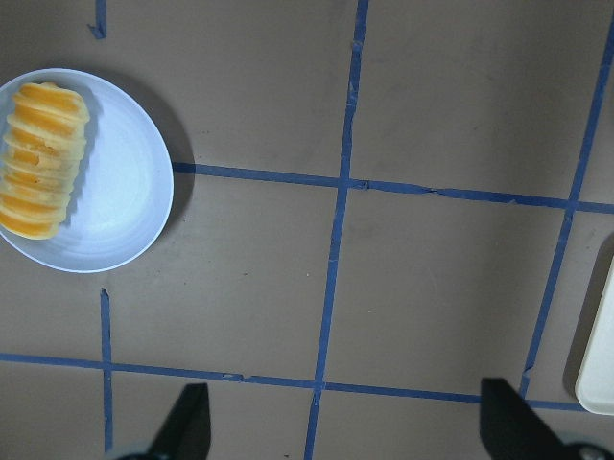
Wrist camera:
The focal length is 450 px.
Prompt: Pixel (540, 286) is how far from pixel (239, 183) in mm?
Response: 344 millimeters

Prompt: depth from camera for pixel (336, 52)
Use mm.
Response: 428 millimeters

Prompt: How much distance separates the camera from pixel (270, 200) in mm?
Response: 466 millimeters

Prompt: Can you measure pixel (336, 52) to pixel (270, 200) in mm?
Response: 160 millimeters

Prompt: Estimate how far pixel (46, 359) lies from pixel (303, 358) in the physical scene. Use mm.
Response: 300 millimeters

Prompt: In this picture, how far from the camera is pixel (540, 286) in mm?
Response: 488 millimeters

Prompt: From this vantage point, how far off is pixel (239, 183) in mm?
Response: 462 millimeters

Prompt: Quick one: depth of pixel (303, 358) in mm?
Response: 514 millimeters

